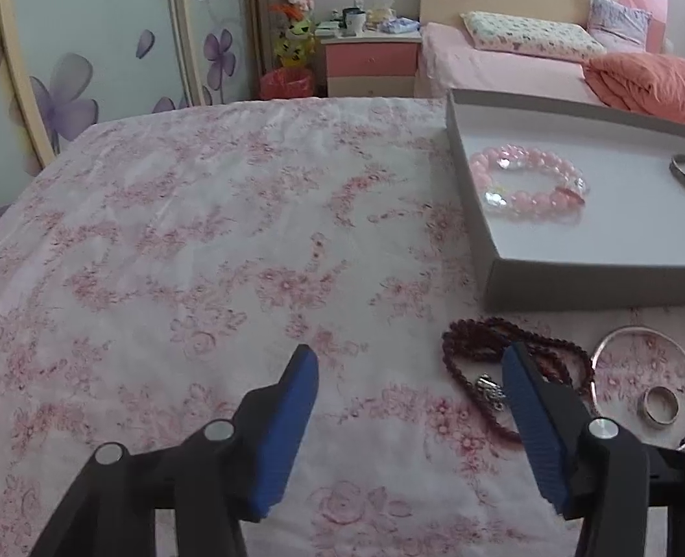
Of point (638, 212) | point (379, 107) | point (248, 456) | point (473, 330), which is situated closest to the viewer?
point (248, 456)

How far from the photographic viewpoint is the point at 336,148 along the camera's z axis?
0.29 m

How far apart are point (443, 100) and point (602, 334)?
27.7 cm

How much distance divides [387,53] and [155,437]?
1.85 metres

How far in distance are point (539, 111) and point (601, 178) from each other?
83 millimetres

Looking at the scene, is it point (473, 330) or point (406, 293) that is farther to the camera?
point (406, 293)

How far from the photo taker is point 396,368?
16.4 centimetres

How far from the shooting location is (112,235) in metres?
0.24

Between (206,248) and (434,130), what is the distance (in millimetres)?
207

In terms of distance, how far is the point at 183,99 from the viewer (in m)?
1.28

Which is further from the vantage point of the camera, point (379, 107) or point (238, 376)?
point (379, 107)

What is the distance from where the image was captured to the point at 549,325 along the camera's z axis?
0.17 metres

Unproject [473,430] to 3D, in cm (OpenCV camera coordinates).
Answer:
(4.9, 6.0, 14.1)

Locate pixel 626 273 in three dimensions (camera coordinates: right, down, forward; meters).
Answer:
(0.127, -0.001, 0.147)

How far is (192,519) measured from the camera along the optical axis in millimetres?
55

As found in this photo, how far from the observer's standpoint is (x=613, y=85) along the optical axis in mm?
1015

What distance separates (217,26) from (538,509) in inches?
71.79

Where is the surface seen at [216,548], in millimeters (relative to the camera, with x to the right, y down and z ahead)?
(-22, 42, 50)

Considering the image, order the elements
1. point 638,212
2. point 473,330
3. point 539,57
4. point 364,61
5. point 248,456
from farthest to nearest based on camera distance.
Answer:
1. point 364,61
2. point 539,57
3. point 638,212
4. point 473,330
5. point 248,456

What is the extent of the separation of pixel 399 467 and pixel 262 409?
0.240 ft

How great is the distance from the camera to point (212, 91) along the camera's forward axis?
1464 mm

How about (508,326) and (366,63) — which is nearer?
(508,326)

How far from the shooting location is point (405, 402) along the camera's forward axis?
153 millimetres
